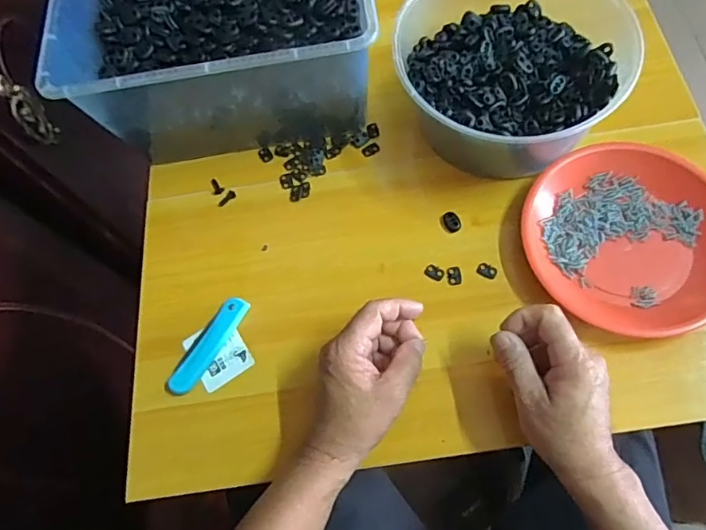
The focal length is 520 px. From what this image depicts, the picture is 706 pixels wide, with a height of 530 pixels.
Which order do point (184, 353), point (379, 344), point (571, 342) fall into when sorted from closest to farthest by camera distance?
point (571, 342)
point (379, 344)
point (184, 353)

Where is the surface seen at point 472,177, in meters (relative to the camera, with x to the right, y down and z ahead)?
(0.123, -0.090, 0.531)

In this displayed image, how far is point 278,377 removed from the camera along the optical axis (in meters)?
0.48

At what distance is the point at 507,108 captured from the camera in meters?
0.48

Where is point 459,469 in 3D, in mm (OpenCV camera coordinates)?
(177, 341, 861)

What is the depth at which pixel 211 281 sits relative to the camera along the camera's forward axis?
1.741 feet

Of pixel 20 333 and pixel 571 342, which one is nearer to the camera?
pixel 571 342

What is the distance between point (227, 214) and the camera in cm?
56.3

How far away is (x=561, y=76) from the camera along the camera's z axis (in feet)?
1.60

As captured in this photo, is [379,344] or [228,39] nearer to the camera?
[379,344]

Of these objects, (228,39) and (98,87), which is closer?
(98,87)

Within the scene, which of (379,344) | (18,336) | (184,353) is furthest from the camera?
(18,336)

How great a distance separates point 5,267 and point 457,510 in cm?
71.3

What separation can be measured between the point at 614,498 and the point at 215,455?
0.32 meters

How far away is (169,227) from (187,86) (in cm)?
14.5

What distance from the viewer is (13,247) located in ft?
1.90

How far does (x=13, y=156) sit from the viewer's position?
56.0 centimetres

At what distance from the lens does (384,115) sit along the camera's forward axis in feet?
1.92

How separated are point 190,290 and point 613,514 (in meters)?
0.41

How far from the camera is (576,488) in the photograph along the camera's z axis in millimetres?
359

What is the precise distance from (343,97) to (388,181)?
0.10 m

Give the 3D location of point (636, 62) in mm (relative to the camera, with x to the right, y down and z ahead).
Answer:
(254, -181, 450)

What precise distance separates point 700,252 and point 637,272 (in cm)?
5.9
